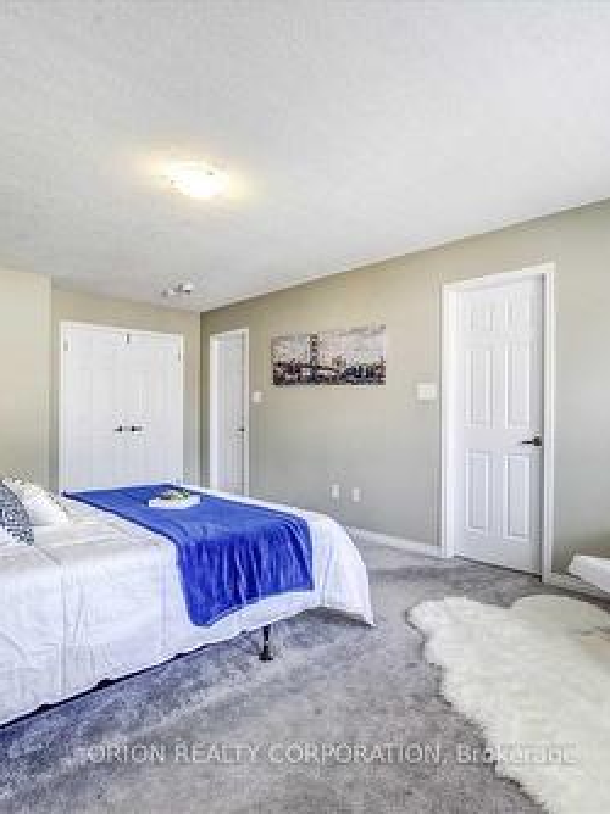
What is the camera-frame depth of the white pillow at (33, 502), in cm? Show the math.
Opposite edges: (5, 478), (68, 522)
True size across the view ≈ 34.6 cm
Size in pixels = √((68 − 5)² + (522 − 478)²) = 77 px
Focal length ≈ 500 px
Distance = focal length × true size ÷ size in pixels = 500 × 34.6 ÷ 77 = 224.7 cm
